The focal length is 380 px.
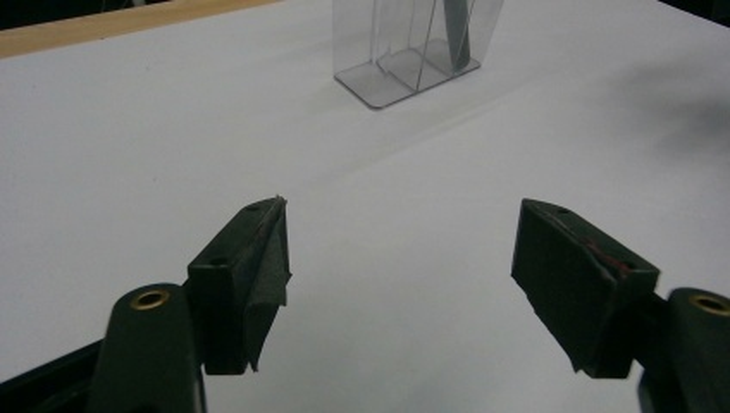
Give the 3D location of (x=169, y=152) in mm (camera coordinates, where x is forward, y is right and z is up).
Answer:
(240, -127, 35)

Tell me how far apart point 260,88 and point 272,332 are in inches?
7.72

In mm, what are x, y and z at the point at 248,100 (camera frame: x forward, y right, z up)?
(281, -88, 80)

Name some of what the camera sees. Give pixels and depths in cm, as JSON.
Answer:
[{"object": "holder", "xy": [417, 42], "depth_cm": 25.9}]

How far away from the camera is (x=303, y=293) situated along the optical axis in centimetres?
18.6

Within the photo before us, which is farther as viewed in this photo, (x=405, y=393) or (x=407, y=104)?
(x=407, y=104)

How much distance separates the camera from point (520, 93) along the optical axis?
315 mm

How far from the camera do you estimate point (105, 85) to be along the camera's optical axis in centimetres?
27.9

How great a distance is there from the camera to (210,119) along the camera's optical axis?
0.264 metres

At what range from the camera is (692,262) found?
8.57 inches

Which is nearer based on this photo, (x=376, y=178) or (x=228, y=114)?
(x=376, y=178)

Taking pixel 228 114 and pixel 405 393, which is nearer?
pixel 405 393

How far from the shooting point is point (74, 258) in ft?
0.615

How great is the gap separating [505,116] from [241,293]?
0.273 meters

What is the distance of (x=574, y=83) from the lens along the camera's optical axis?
0.334m

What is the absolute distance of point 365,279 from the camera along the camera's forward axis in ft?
0.635

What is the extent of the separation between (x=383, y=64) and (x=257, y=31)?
0.526ft

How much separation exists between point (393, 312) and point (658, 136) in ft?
0.878
